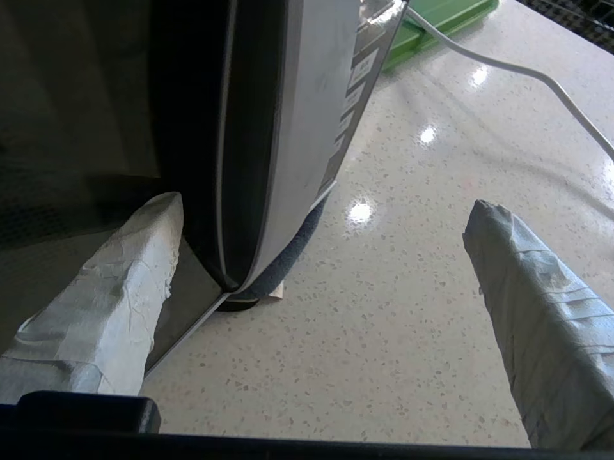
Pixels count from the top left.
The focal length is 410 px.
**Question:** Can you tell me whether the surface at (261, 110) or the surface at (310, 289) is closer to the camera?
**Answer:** The surface at (261, 110) sits closer.

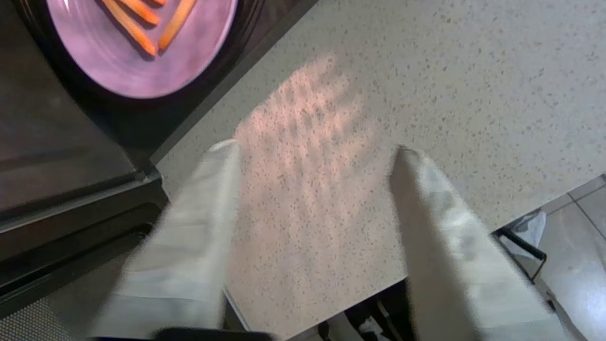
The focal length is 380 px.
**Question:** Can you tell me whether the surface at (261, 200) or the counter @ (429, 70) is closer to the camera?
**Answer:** The counter @ (429, 70) sits closer.

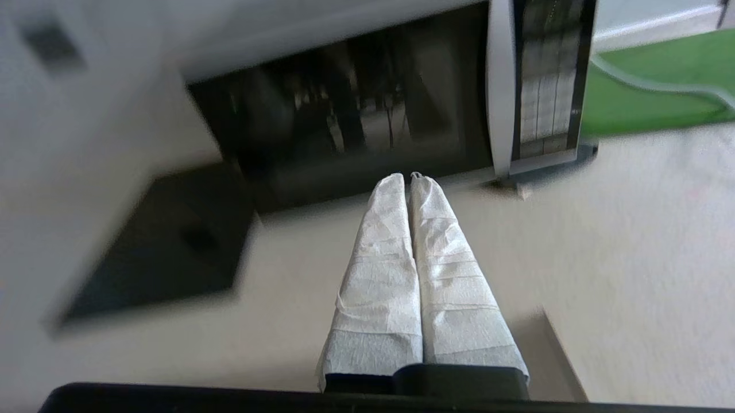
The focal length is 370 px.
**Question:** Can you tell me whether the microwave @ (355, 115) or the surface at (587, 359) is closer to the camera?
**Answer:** The surface at (587, 359) sits closer.

